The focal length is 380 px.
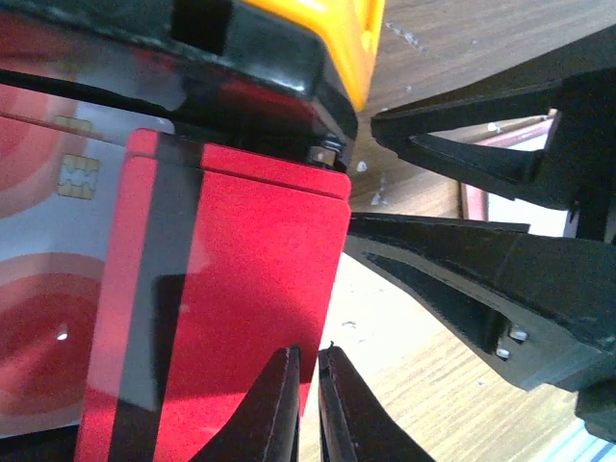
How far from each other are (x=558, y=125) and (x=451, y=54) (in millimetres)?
68

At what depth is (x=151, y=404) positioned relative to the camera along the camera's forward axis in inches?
3.75

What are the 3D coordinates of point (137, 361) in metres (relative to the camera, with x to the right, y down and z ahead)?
(-0.042, 0.031, 0.093)

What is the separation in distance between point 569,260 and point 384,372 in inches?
5.11

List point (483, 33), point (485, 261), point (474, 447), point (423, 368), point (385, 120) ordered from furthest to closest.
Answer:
point (474, 447)
point (423, 368)
point (483, 33)
point (385, 120)
point (485, 261)

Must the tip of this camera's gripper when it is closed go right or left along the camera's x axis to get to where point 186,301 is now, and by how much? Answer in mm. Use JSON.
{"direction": "left", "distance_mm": 30}

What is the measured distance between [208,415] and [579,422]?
33.6cm

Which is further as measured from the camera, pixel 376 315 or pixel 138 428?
pixel 376 315

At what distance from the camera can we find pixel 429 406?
21.1 centimetres

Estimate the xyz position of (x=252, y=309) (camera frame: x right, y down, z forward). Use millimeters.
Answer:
(-13, 19, 94)

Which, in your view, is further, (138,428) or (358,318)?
(358,318)

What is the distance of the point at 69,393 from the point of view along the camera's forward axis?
11.3cm

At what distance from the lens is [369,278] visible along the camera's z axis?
0.556 feet

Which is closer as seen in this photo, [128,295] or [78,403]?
[128,295]

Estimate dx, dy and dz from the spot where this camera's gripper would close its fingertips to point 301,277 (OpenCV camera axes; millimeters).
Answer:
(-2, -23, 0)

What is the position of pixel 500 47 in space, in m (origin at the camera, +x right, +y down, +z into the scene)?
(0.091, -0.088, 0.175)

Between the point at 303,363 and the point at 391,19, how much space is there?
0.131 meters

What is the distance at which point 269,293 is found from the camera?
0.310ft

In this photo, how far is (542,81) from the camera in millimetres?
104

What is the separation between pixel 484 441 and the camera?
244mm

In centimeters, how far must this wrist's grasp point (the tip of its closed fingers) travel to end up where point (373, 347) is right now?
9.3

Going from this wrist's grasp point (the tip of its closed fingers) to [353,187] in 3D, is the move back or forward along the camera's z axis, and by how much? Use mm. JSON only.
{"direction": "forward", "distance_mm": 60}

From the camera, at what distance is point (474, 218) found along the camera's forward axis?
0.607 feet

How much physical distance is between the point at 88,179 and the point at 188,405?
2.60 inches

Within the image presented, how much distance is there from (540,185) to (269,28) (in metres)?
0.124

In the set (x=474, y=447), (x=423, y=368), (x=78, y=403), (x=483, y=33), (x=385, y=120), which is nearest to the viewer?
(x=78, y=403)

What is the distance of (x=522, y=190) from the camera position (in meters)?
0.142
